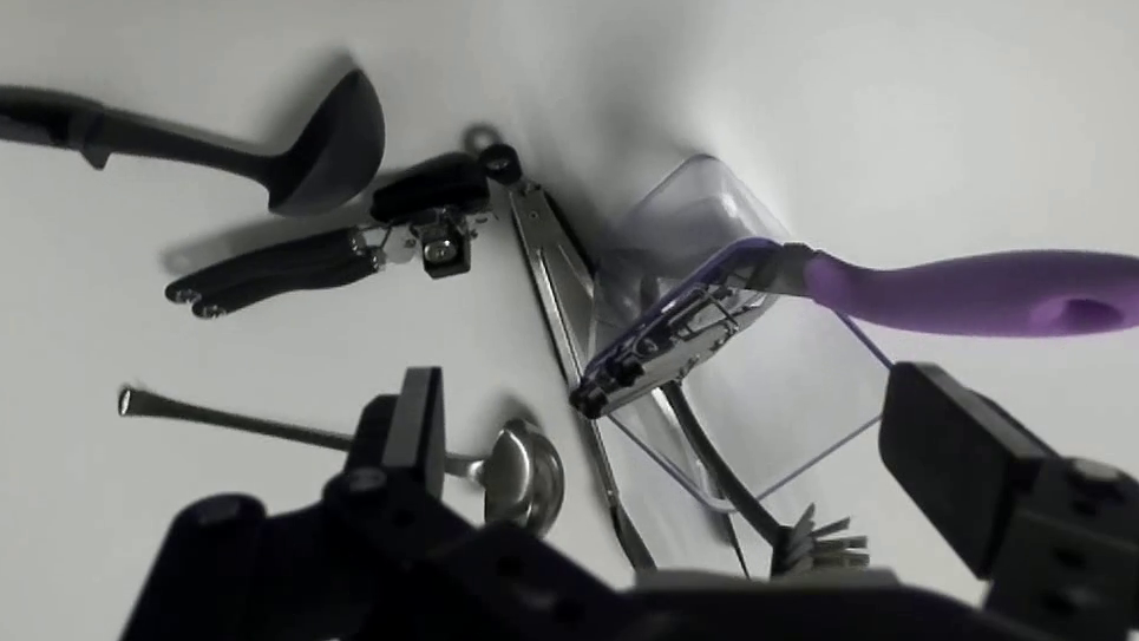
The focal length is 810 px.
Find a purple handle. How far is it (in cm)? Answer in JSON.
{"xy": [1005, 294], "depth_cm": 22.4}
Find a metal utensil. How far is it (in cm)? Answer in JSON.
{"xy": [522, 477], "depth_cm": 53.4}
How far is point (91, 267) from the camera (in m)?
0.543
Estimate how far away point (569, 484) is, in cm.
57.6
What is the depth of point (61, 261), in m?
0.544
